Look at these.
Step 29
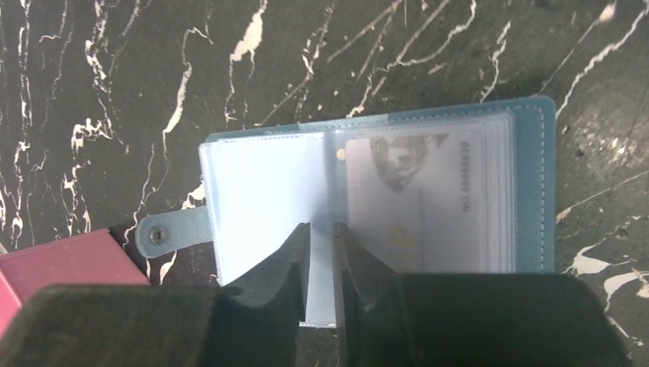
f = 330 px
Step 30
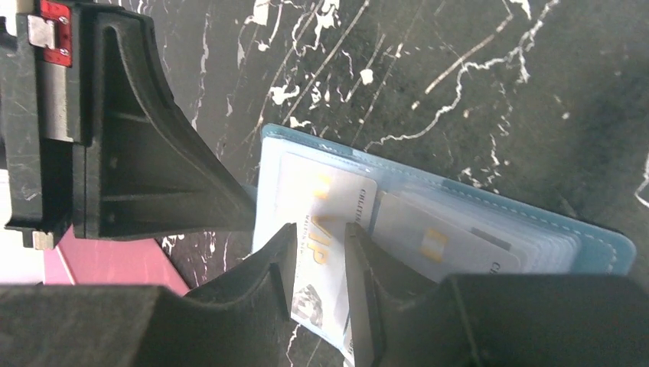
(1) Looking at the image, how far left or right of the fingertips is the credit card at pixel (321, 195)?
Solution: 0.6 cm right
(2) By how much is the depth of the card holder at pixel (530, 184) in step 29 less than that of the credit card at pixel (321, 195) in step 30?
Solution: 4.1 cm
